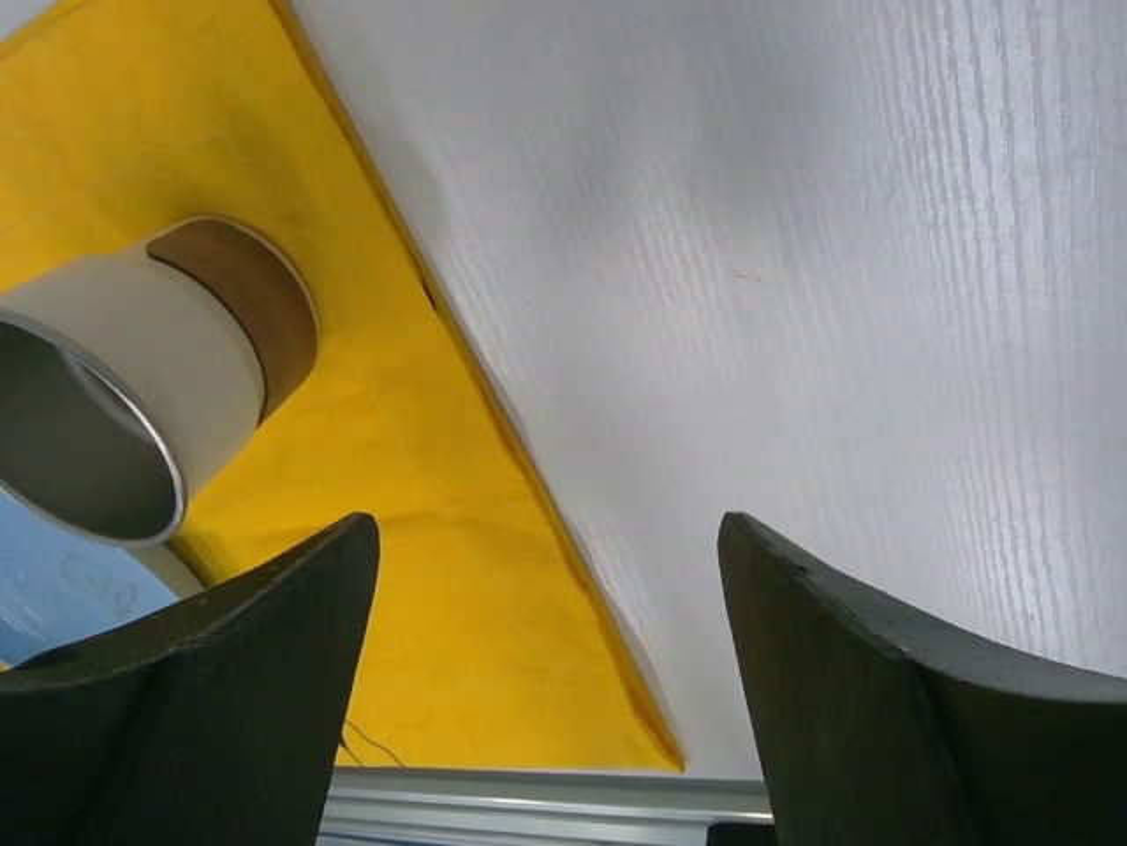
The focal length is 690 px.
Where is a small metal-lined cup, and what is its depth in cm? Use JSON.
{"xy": [147, 360], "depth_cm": 17.1}
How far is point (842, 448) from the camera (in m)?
0.219
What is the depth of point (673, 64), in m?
0.168
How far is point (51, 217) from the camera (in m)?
0.238
